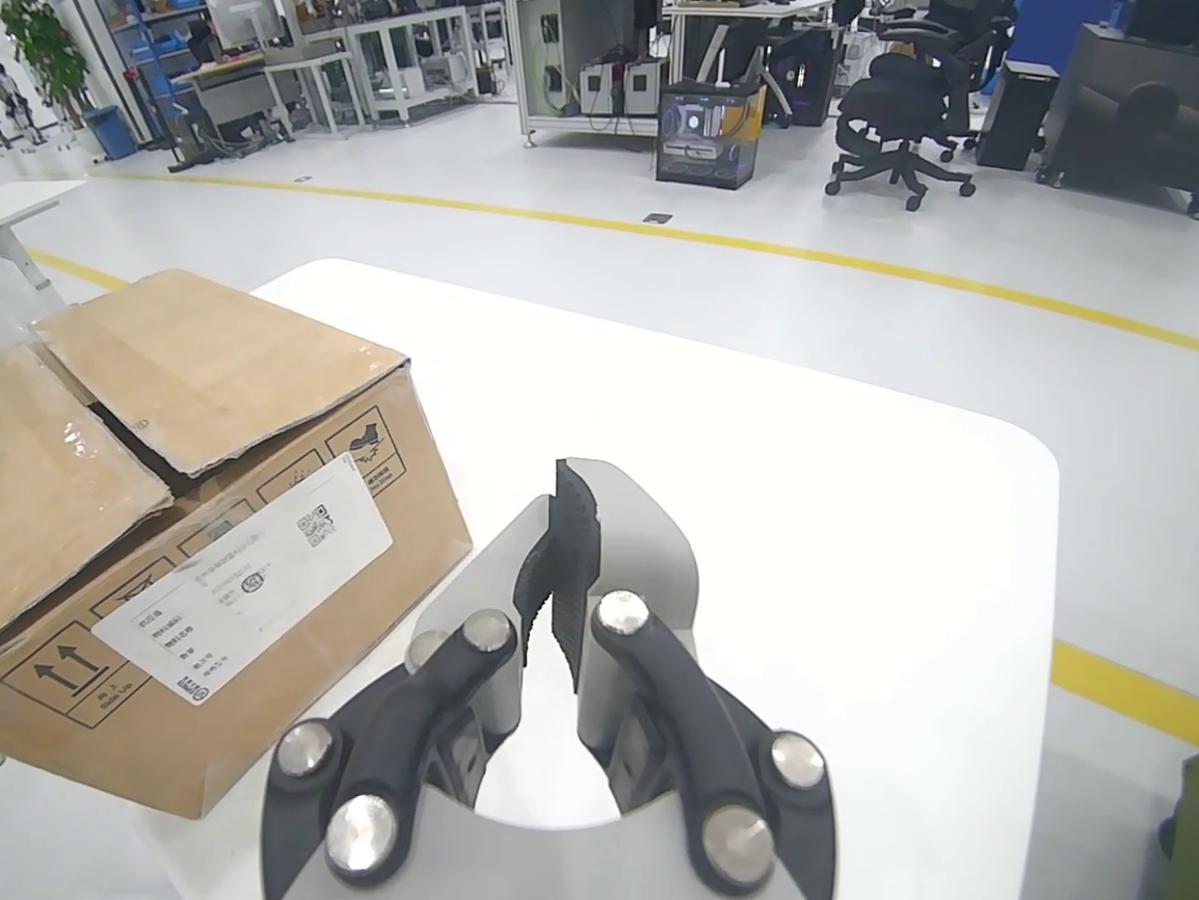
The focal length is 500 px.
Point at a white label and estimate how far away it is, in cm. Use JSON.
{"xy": [221, 607], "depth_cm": 23.4}
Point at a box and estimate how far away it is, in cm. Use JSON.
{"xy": [143, 576], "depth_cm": 20.0}
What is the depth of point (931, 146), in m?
2.67
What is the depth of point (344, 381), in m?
0.25
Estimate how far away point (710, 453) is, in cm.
41.9
